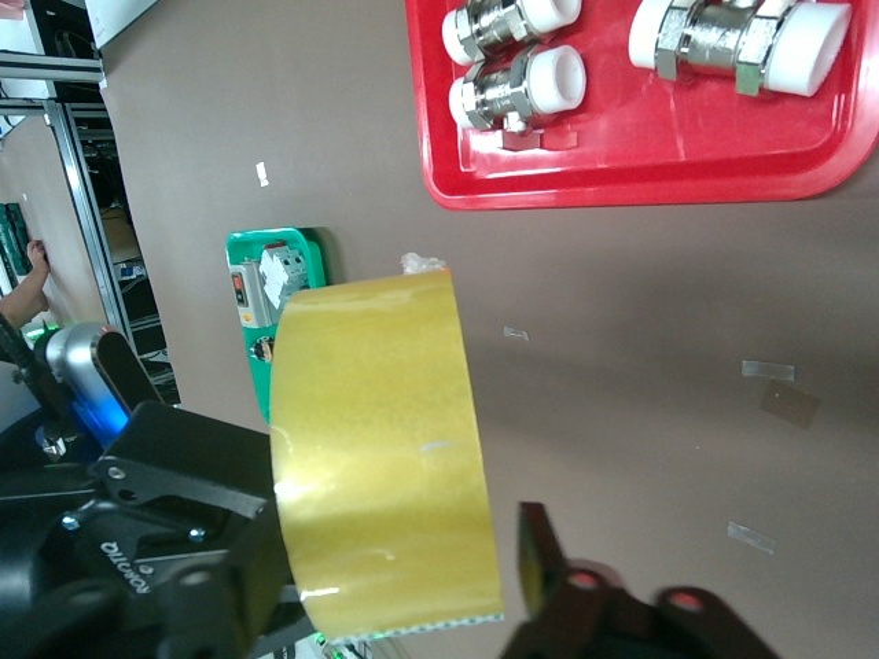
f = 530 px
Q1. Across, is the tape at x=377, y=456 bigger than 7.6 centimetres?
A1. No

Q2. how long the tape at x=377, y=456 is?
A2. 9.5 centimetres

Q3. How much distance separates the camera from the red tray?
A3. 36.0 centimetres

